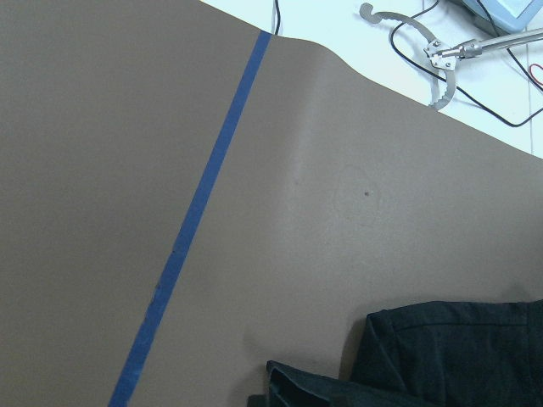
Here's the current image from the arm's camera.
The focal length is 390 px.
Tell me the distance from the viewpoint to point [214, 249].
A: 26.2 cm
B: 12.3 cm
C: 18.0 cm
A

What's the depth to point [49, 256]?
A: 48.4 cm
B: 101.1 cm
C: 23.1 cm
C

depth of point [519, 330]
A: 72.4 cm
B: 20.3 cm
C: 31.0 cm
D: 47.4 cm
C

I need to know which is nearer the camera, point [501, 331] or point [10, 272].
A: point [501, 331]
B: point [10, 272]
B

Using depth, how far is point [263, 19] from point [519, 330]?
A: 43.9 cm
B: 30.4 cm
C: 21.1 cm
A

